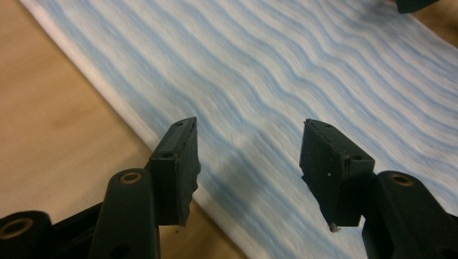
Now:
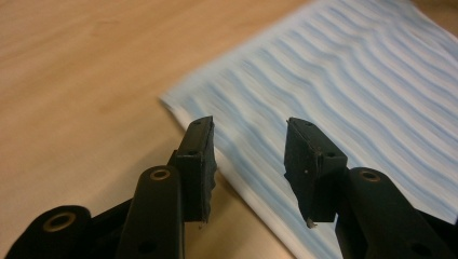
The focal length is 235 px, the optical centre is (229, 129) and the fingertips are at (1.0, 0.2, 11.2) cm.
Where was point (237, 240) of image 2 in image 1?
out of view
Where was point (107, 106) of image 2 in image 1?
[61, 120]
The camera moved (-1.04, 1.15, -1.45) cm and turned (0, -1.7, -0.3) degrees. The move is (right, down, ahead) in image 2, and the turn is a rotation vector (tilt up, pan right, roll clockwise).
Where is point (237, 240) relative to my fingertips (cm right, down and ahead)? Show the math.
Match in image 1: out of view, so can't triangulate
Depth by eye ≈ 12.3 cm
Right of the camera = (x - centre x) * depth / focal length = (237 - 229) * 12.3 / 235 = 0.4 cm
Down from the camera = (y - centre y) * depth / focal length = (240 - 129) * 12.3 / 235 = 5.8 cm
From the fingertips = (right, down, depth) - fingertips = (0.4, 5.8, 12.3) - (1.0, 0.2, 11.2) = (-0.6, 5.6, 1.1) cm
Would the fingertips close on that exact spot? no
